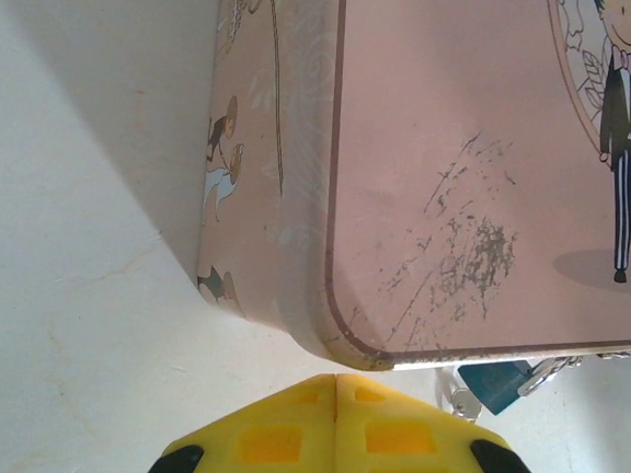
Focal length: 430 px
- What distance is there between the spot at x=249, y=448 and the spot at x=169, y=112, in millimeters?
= 112
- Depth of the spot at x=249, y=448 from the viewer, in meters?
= 0.069
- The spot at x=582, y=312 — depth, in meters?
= 0.109
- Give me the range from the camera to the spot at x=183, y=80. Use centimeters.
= 14.6
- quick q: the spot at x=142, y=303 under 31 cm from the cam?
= yes
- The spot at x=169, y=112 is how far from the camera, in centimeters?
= 14.4
